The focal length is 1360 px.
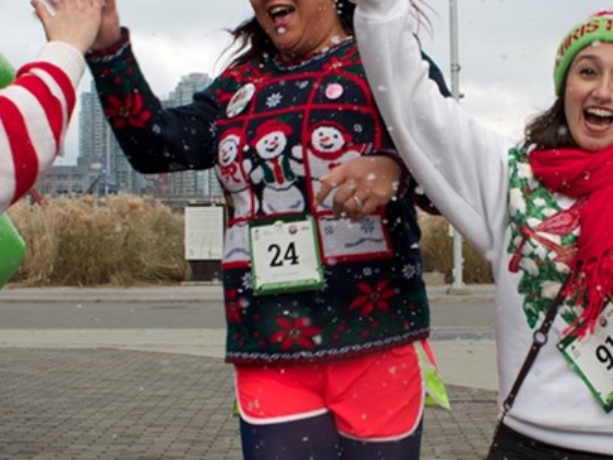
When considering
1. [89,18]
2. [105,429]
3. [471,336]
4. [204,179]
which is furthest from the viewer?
[204,179]

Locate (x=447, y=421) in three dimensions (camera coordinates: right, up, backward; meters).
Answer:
(0.89, -1.21, -8.55)

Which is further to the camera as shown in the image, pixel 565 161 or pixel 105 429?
pixel 105 429

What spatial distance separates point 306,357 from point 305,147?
497 millimetres

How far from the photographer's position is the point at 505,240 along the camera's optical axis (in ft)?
9.29

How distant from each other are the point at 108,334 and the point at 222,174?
41.3 ft

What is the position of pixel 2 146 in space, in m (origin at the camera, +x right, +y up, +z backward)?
(-0.48, 0.13, -2.20)

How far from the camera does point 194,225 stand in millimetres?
26225

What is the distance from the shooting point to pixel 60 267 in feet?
86.5

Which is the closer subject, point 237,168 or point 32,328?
point 237,168

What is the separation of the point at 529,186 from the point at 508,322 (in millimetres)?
291

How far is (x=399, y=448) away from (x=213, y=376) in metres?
8.16

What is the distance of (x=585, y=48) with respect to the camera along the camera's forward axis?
2858mm

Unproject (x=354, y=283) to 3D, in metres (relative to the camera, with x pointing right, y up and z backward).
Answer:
(0.12, -0.13, -3.26)

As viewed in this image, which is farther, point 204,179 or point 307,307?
point 204,179

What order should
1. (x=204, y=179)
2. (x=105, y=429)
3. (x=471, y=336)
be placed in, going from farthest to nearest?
(x=204, y=179), (x=471, y=336), (x=105, y=429)

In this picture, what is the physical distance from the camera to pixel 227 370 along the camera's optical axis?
11654 mm

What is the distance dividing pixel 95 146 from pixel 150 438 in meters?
13.6

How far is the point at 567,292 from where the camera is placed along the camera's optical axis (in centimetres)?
266

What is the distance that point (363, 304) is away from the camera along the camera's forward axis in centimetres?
326

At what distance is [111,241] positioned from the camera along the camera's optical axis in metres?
26.3

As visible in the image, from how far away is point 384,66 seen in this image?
2859 millimetres

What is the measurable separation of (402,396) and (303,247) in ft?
1.44
